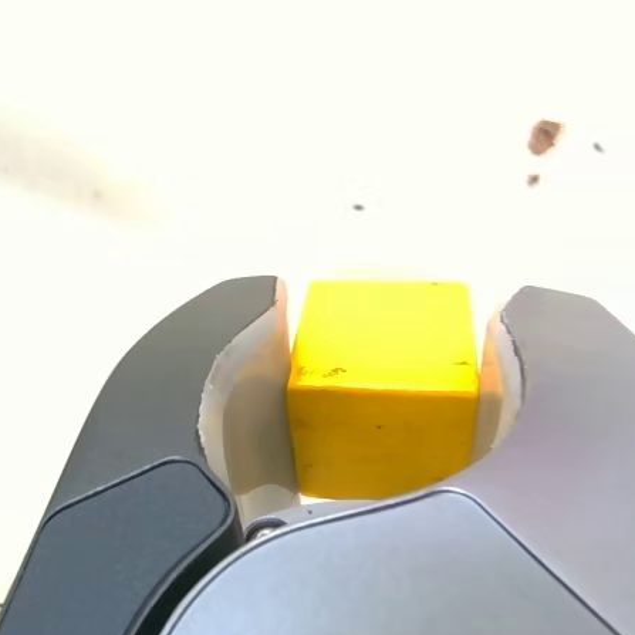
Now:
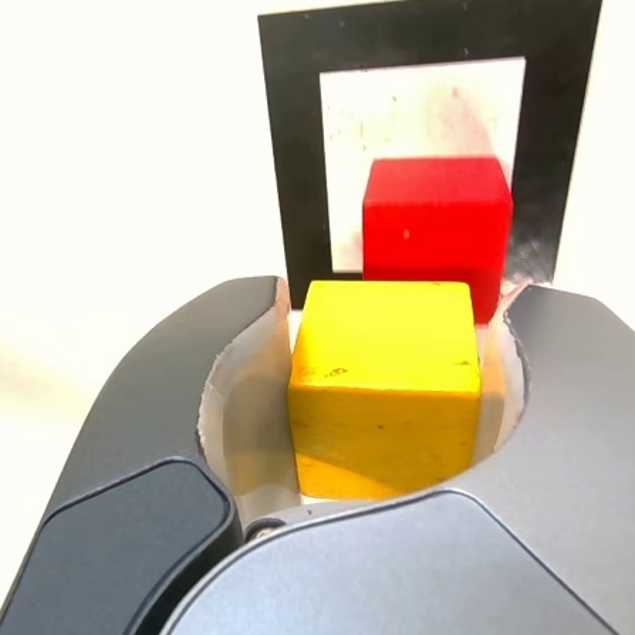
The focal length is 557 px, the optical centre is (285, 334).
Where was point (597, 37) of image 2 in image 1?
out of view
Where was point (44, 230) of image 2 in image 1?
out of view
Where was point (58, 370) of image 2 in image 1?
out of view
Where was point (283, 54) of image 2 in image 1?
out of view
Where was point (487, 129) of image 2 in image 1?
out of view
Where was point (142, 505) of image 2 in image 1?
on the gripper
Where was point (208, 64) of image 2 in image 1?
out of view
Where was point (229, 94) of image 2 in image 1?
out of view
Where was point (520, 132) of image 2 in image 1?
out of view
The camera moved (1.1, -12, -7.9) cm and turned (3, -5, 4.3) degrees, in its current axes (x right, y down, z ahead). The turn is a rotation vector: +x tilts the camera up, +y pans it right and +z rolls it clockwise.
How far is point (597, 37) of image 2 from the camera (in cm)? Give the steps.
Same point in image 1: out of view, so can't triangulate
Estimated depth ≈ 15.6 cm
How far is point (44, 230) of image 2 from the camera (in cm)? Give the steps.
Same point in image 1: out of view, so can't triangulate
Estimated depth ≈ 23.0 cm
